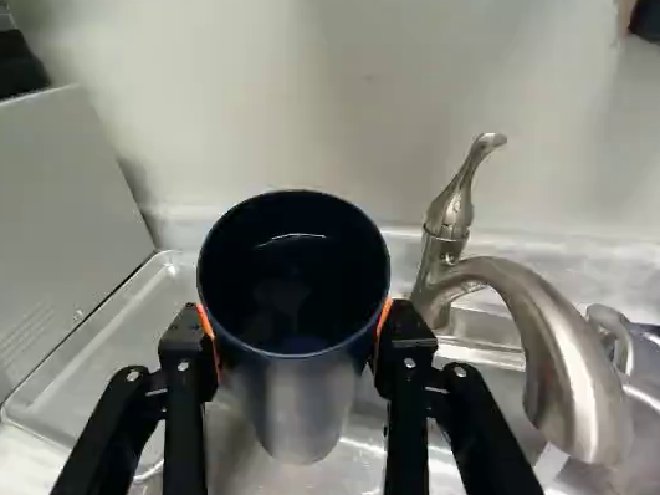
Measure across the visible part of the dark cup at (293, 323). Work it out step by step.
Actual size ≈ 13.3 cm
Edges: (293, 190), (293, 462)
Apparent size = 462 - 190 = 272 px
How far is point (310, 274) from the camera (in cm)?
16.4
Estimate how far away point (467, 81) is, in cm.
34.1
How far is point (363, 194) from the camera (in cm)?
45.7
